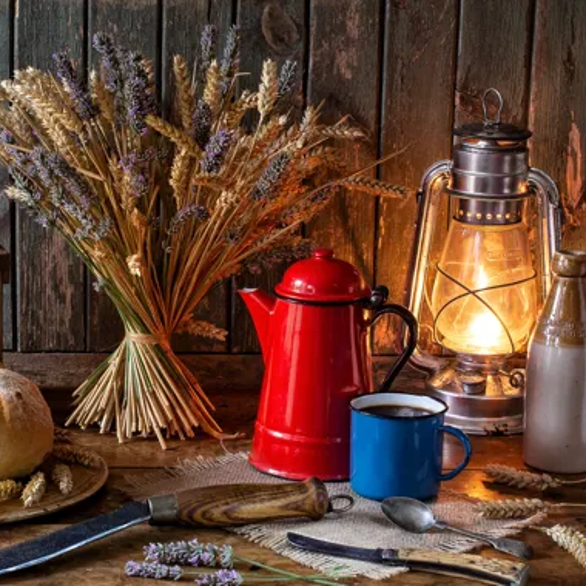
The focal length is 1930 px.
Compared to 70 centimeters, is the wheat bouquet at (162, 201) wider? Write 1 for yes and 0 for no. 0
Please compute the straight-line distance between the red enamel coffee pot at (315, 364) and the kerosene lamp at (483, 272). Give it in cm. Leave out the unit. 24.0
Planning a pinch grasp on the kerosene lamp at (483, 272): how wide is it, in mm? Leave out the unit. 126
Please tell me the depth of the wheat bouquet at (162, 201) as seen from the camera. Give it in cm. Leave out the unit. 173.8
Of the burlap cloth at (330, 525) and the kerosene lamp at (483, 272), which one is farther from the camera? kerosene lamp
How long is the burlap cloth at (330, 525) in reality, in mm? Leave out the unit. 328
